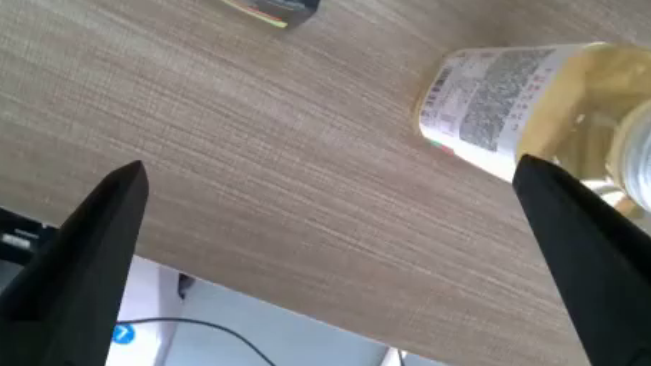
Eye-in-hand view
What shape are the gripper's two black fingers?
They are wedge-shaped, narrowing to a point.

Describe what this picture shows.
A gripper's two black fingers are above a brownish wood-grain surface, with a bottle of yellowish liquid on the right, part of a dark object at the top, and a cable below the surface's edge.

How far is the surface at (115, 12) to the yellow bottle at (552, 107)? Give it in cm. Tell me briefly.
~22.3 centimeters

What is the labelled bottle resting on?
A wood-grain tabletop

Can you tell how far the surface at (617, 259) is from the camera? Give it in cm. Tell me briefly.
8.9 centimeters from the camera.

